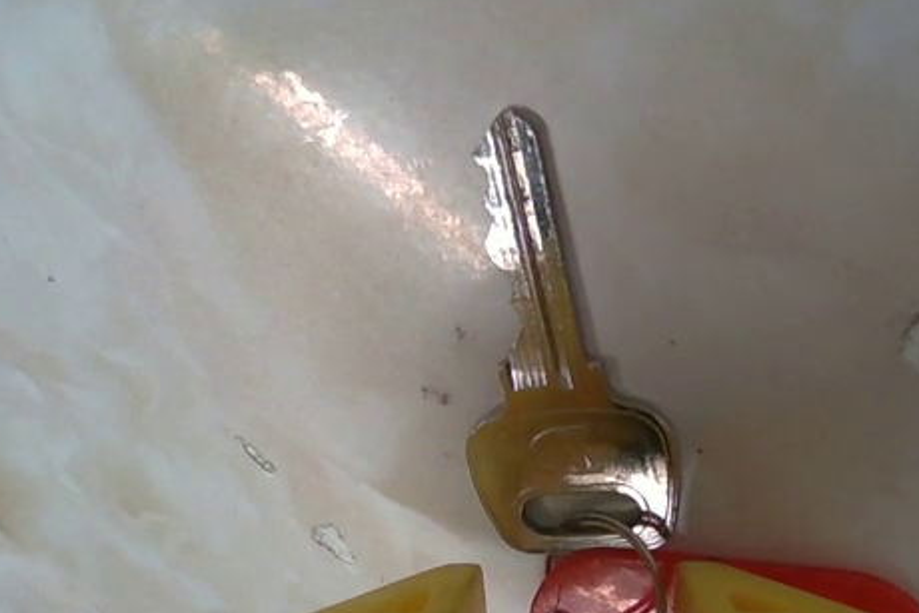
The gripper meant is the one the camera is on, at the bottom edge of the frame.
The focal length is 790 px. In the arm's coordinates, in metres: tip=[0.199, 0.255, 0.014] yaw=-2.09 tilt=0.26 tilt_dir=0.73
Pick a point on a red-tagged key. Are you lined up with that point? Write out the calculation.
Red-tagged key: at (600, 586)
Spot straight below the gripper: (591, 570)
Gap right in the image ≈ 0.001 m
Gap up in the image ≈ -0.002 m
Image right, in the arm's axes = (cos(yaw), sin(yaw)) = (cos(-2.09), sin(-2.09)) = (-0.496, -0.868)
Image up, in the arm's axes = (-sin(yaw), cos(yaw)) = (0.868, -0.496)
Move = gap right · image right + gap up · image up = 0.001 · (-0.496, -0.868) + (-0.002) · (0.868, -0.496) = (-0.002, 0.000) m
Goal = tip + move = (0.199, 0.255) + (-0.002, 0.000) = (0.197, 0.255) m
Distance to move = √((-0.002)² + 0.000²) = 0.002 m
Lined up (within 0.02 m)? 0.002 < 0.02, so yes
